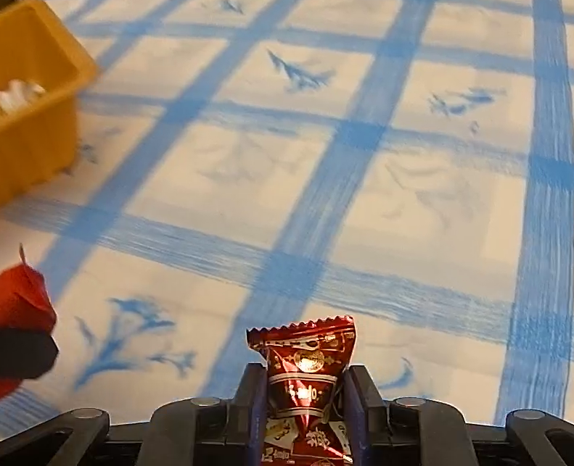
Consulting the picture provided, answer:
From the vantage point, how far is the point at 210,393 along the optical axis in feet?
0.701

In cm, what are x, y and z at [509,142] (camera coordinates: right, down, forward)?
(13.0, -5.4, 29.8)

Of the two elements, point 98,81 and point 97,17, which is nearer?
point 98,81

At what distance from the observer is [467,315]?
8.82 inches

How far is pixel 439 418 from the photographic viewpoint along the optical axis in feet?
0.288

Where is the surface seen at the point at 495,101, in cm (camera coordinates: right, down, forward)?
(13.5, -8.6, 32.8)

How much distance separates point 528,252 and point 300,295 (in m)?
0.111

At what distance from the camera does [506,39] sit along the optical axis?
1.259 feet

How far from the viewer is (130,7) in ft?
1.659

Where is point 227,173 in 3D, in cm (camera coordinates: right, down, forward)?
(-3.4, -3.4, 30.5)

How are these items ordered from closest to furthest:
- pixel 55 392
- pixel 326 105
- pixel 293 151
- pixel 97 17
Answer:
pixel 55 392 → pixel 293 151 → pixel 326 105 → pixel 97 17

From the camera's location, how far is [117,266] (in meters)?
0.266

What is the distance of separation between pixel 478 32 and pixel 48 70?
0.337 metres

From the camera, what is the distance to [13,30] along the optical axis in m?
0.397

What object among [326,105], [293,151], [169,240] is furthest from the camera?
[326,105]

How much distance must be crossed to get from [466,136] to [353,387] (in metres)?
0.227

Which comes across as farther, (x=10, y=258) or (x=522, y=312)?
(x=10, y=258)

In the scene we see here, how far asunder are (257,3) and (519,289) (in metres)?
0.360

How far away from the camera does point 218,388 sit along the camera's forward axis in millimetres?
215

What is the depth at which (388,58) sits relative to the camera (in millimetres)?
374

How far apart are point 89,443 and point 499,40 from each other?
407 millimetres

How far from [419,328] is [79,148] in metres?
0.248

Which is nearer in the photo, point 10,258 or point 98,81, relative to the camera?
point 10,258
